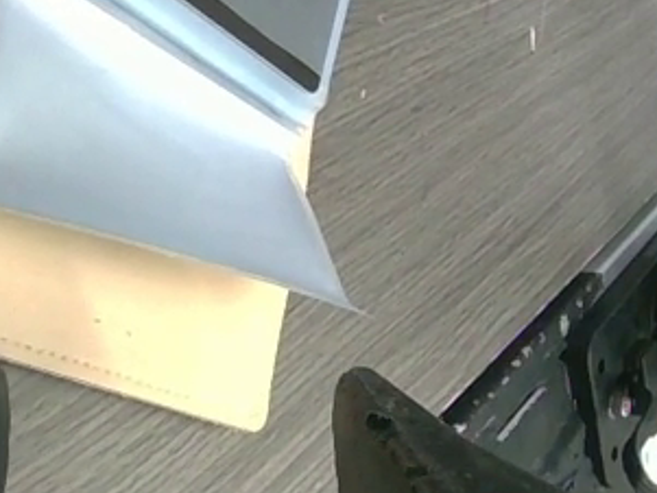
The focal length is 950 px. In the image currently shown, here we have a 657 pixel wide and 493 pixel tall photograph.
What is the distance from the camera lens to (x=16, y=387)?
177mm

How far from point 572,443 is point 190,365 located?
22.2cm

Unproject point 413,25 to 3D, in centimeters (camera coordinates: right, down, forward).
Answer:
(2.4, -6.7, 29.2)

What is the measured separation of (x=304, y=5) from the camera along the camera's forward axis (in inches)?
9.10

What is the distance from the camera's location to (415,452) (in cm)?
10.4

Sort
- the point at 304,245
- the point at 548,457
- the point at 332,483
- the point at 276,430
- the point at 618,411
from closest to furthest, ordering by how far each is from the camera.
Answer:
the point at 304,245 → the point at 276,430 → the point at 332,483 → the point at 548,457 → the point at 618,411

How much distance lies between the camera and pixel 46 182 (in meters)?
0.163

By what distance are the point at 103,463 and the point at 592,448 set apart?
0.252 metres

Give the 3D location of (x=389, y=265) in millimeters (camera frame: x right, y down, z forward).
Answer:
(17, 6, 283)

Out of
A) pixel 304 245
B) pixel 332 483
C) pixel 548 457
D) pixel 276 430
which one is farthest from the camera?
pixel 548 457

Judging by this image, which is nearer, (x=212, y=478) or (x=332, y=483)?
(x=212, y=478)

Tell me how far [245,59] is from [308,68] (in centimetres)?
2.1

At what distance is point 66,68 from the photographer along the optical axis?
0.584 feet

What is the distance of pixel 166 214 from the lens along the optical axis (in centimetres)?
18.3

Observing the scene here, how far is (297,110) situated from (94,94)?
0.205 ft

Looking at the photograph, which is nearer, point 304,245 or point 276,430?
point 304,245

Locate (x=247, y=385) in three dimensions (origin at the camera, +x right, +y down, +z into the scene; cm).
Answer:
(-2.0, 3.3, 22.6)

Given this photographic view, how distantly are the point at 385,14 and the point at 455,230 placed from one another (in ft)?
0.245

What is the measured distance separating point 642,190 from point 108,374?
0.321 metres

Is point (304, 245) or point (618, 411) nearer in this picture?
point (304, 245)

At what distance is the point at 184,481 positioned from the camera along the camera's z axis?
0.215 meters

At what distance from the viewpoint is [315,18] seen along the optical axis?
23.4cm

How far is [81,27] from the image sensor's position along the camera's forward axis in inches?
7.20
